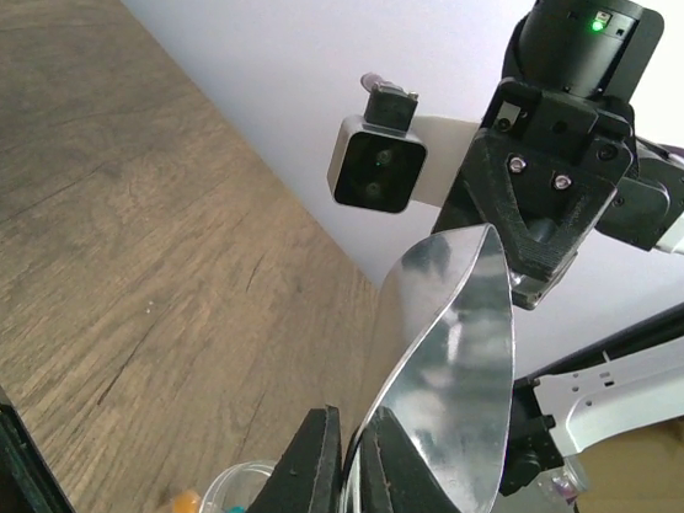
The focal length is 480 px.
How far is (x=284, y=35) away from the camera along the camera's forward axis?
0.615 meters

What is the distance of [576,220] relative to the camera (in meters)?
0.196

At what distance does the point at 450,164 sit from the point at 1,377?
0.839ft

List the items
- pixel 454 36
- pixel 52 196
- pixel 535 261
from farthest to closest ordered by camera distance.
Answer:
pixel 454 36, pixel 52 196, pixel 535 261

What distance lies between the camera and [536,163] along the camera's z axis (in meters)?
0.218

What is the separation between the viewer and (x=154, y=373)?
321mm

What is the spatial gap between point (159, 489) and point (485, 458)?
0.220m

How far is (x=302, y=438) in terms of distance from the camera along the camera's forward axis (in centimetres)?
7.6

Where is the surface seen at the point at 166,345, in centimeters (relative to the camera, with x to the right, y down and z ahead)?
(-12.5, 6.3, 34.2)

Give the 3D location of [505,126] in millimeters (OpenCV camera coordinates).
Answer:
(79, -63, 233)

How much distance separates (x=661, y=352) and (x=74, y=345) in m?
0.480

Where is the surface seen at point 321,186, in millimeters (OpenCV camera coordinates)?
(-29, -102, 705)

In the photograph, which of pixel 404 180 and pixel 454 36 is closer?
pixel 404 180

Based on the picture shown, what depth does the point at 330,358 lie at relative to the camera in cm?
50.8

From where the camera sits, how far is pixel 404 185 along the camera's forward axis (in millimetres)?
255

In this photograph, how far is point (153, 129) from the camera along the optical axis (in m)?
0.474

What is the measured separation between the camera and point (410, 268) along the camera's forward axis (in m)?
0.134

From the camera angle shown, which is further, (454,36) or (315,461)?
(454,36)

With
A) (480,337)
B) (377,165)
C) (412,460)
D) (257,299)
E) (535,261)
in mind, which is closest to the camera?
(412,460)

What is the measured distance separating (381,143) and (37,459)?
20.8 cm

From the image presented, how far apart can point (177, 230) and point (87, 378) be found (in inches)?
6.65

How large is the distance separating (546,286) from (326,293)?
420 millimetres

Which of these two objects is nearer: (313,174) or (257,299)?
(257,299)
